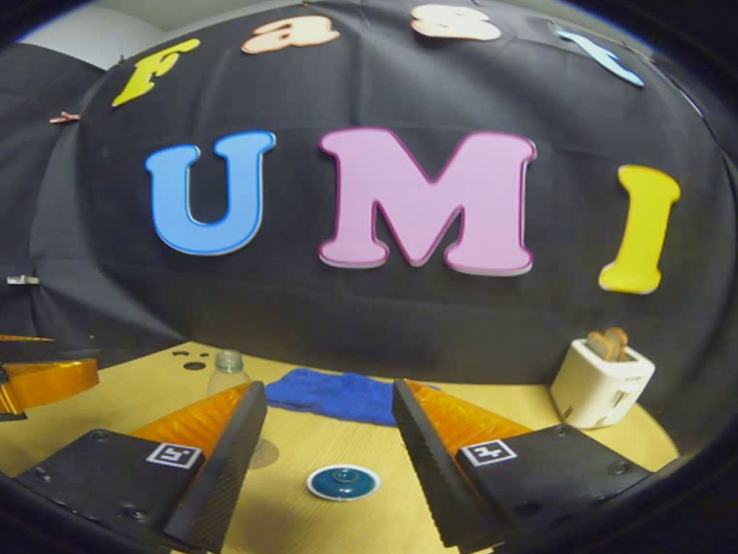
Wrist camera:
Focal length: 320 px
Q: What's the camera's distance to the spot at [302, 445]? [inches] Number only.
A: 16.3
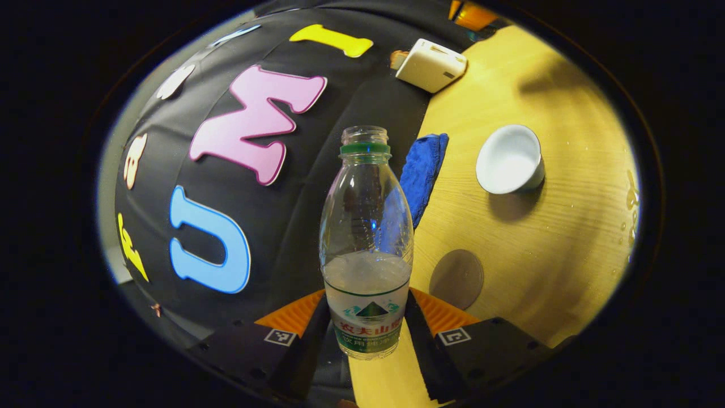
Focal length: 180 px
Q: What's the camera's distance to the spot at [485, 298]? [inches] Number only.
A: 6.0
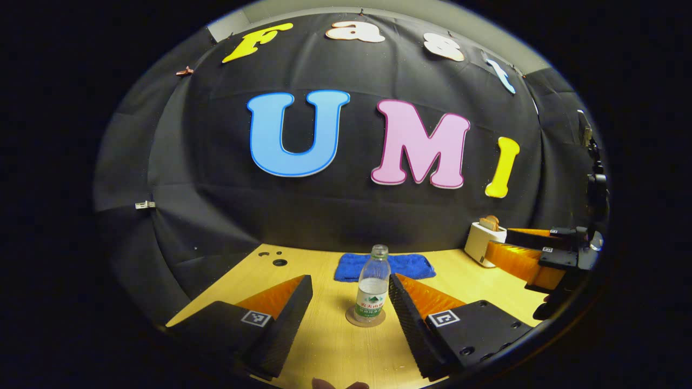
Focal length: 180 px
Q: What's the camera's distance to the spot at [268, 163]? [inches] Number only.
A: 19.3
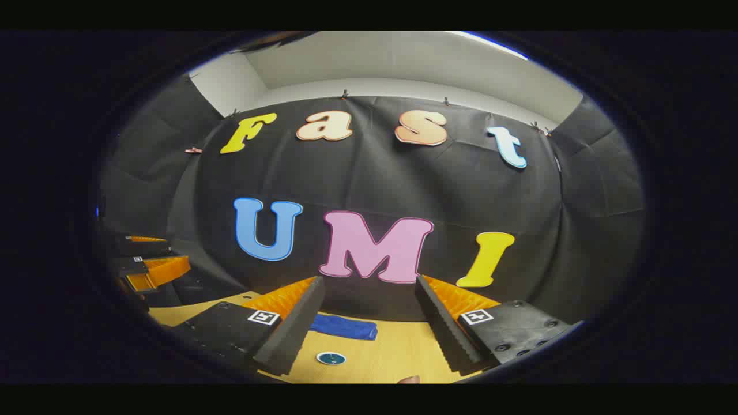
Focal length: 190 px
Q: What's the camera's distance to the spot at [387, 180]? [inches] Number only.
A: 27.7
